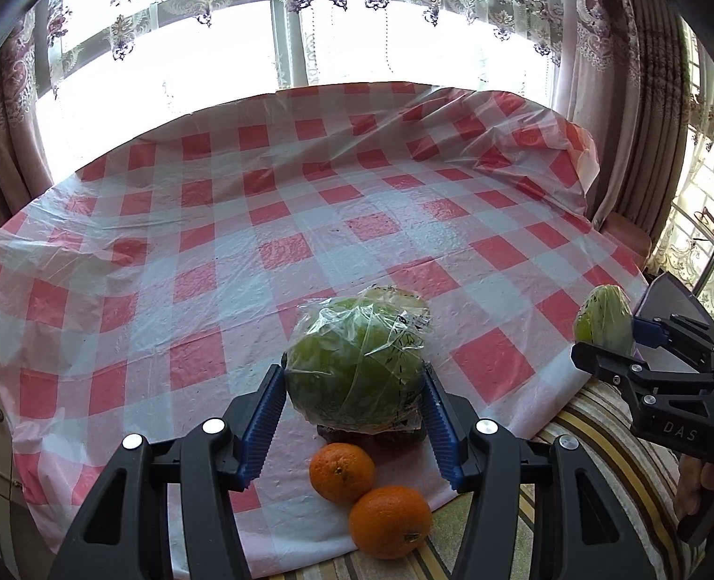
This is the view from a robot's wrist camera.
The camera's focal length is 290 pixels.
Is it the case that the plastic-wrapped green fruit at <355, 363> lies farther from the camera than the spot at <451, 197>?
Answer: No.
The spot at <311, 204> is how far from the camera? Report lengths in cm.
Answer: 41.3 cm or so.
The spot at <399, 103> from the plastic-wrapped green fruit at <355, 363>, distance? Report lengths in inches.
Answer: Close to 25.2 in.
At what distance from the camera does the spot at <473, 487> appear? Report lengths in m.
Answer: It's roughly 0.056 m from the lens.
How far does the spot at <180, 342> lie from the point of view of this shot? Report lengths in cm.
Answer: 23.5 cm from the camera.
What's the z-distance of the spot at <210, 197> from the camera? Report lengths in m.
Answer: The depth is 0.429 m.
